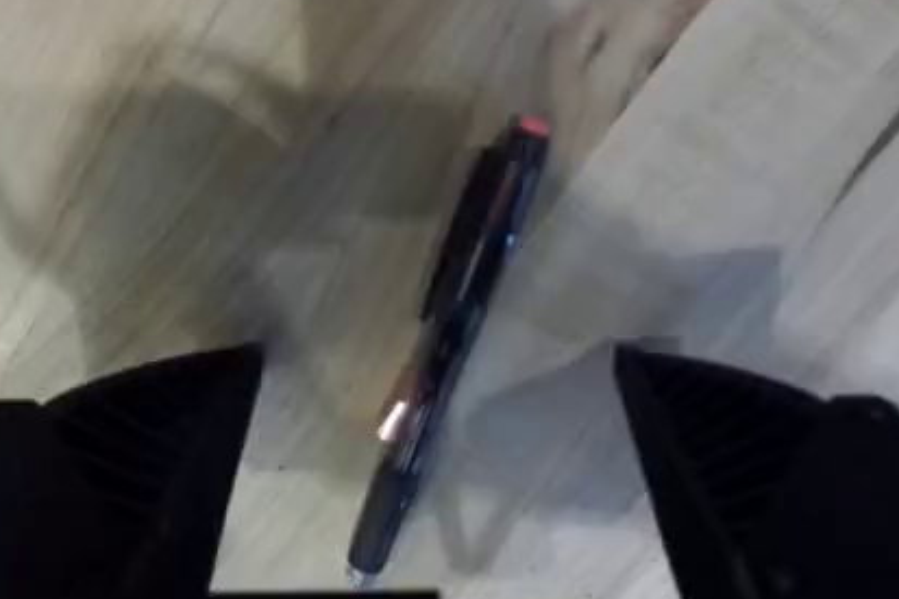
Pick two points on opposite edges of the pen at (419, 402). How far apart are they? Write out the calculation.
Physical span: about 13.2 cm
Edge pixels: (354, 575), (526, 118)
Span in the image = sqrt((526 - 354)^2 + (575 - 118)^2) = 488 px
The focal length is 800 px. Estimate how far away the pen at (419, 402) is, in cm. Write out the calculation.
Distance = focal length * physical span / span in the image = 800 * 13.2 / 488 = 21.6 cm
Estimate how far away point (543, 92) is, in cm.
19.0
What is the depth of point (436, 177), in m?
0.195
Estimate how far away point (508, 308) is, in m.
0.207
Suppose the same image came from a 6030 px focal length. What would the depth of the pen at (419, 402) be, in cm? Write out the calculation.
Distance = focal length * physical span / span in the image = 6030 * 13.2 / 488 = 163.1 cm
